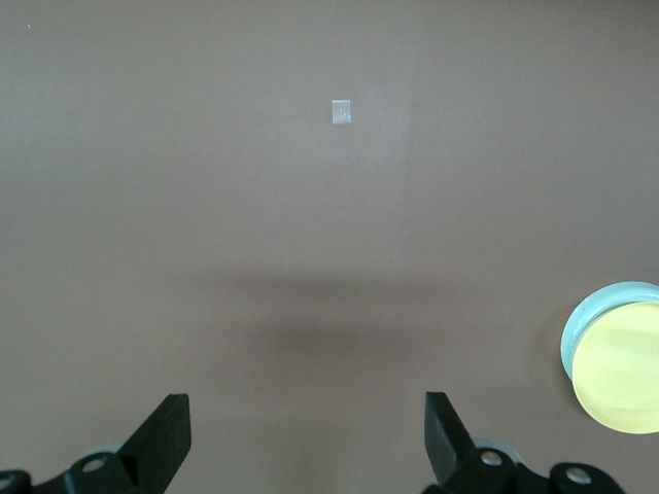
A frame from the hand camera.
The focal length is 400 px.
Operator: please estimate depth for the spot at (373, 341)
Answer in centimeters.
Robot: 56.9
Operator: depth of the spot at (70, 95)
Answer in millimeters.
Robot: 531
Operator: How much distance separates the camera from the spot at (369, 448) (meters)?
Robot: 0.594
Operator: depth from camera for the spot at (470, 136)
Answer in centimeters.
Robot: 52.3
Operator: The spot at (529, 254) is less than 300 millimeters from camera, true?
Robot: no
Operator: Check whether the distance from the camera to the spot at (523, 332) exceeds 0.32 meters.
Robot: yes
